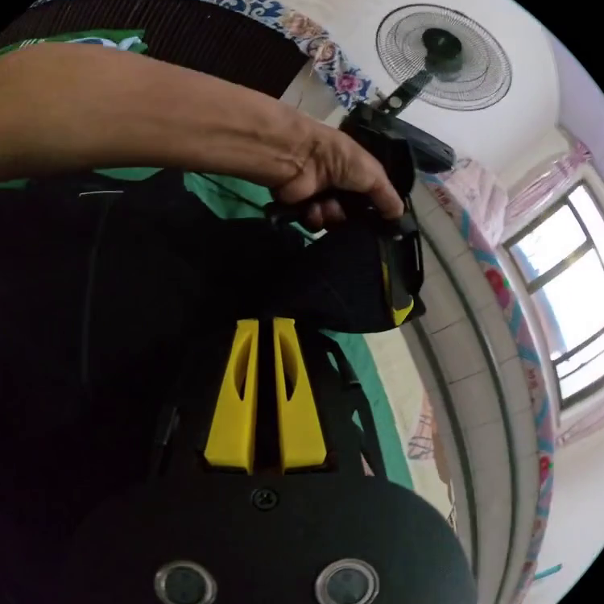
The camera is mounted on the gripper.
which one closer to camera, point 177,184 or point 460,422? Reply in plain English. Looking at point 177,184 and point 460,422, the camera sits closer to point 177,184.
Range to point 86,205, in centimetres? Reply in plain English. From the viewpoint of this photo, point 86,205 is 21.9 cm away.
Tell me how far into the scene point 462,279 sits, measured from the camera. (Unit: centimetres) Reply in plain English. In this image, the depth of point 462,279 is roughly 96.4 cm.
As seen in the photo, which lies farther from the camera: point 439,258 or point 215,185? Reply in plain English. Comparing point 439,258 with point 215,185, the object at greater depth is point 439,258.
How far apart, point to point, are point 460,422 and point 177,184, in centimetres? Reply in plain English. Point 460,422 and point 177,184 sit about 143.6 cm from each other.
